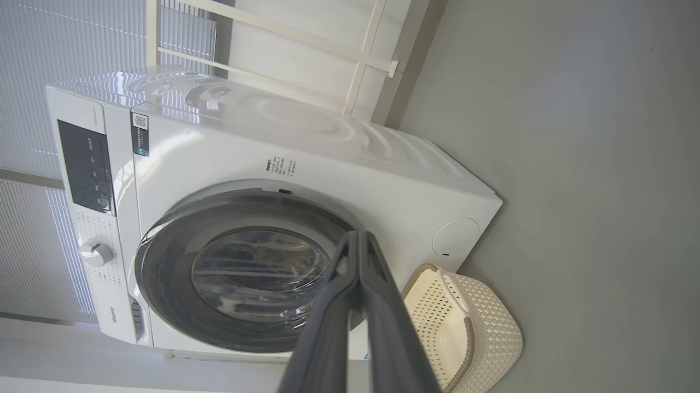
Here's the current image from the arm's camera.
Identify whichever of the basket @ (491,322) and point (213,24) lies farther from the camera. point (213,24)
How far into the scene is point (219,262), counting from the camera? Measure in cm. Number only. 49.2
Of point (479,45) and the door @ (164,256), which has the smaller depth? door @ (164,256)
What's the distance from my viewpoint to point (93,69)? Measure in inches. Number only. 35.9
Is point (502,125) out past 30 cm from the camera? yes
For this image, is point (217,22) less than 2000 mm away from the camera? yes
